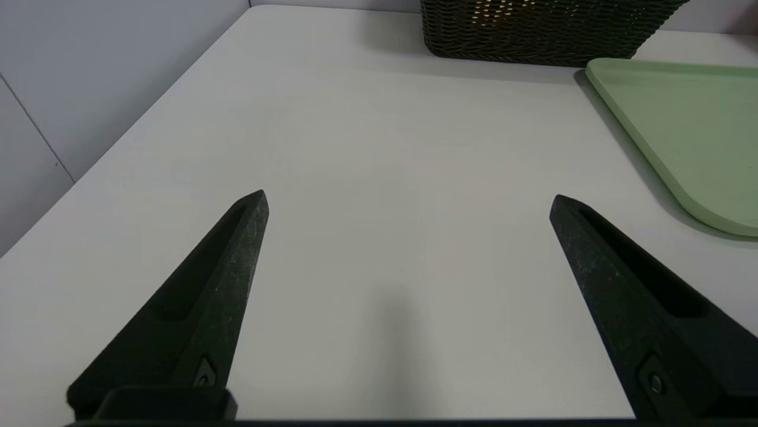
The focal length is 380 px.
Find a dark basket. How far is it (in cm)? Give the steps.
Pixel: (545, 35)
Edges: (423, 33), (654, 33)
Size in pixels = 654 - 423 = 231 px
True size ≈ 24.3 cm
Distance = focal length * true size / size in pixels = 380 * 24.3 / 231 = 40.0 cm
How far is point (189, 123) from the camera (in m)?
0.325
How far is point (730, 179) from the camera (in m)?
0.292
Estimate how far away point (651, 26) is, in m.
0.391
